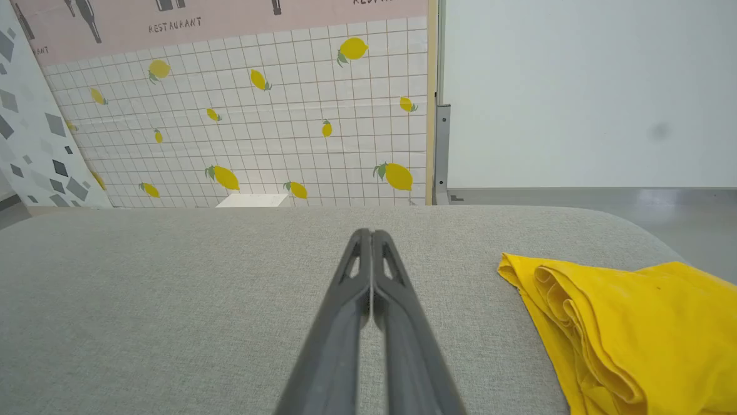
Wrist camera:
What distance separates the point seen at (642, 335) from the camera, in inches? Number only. 7.7
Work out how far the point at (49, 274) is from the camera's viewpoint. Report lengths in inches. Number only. 13.9
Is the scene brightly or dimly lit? Brightly
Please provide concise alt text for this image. A gripper reaches over a grey surface with a folded yellow cloth at the right and patterned panels behind.
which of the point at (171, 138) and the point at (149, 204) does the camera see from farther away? point at (149, 204)
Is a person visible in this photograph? No, nobody is visible.
